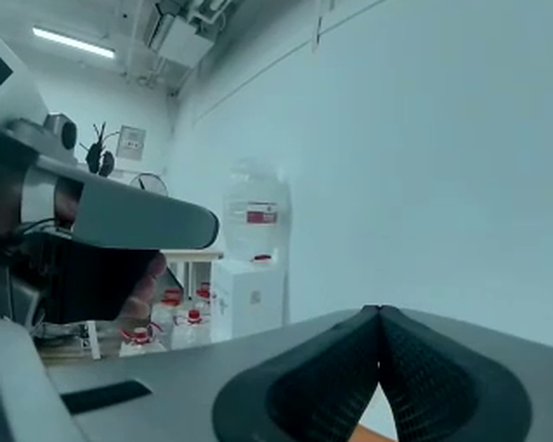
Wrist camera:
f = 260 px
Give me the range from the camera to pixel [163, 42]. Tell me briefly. About 2750 mm from the camera.
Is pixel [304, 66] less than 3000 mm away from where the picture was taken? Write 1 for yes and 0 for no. 1
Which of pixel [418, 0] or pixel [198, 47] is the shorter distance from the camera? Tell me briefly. Going with pixel [418, 0].
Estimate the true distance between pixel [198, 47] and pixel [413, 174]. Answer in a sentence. The distance is about 3035 mm.
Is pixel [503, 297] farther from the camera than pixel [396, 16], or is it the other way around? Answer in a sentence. Pixel [396, 16] is further.
